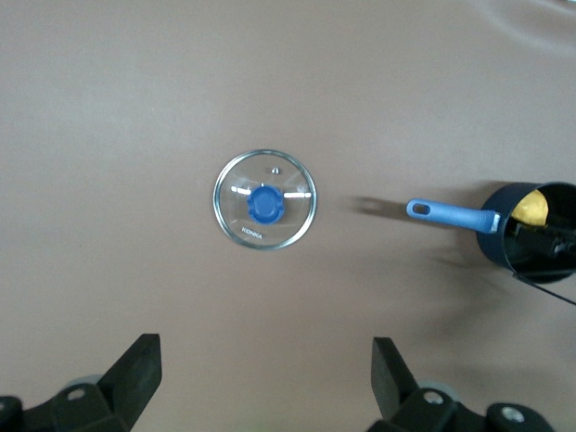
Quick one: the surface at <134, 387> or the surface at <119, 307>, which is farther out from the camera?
The surface at <119, 307>
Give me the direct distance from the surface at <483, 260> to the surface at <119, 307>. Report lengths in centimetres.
Around 66.1cm
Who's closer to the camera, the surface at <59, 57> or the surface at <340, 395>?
The surface at <59, 57>
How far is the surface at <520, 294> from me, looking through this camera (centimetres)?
Around 67.5cm
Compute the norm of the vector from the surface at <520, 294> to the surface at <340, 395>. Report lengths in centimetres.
Around 39.4cm
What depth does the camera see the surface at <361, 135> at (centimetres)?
Around 61.0cm
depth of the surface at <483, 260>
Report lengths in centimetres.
Around 66.0cm
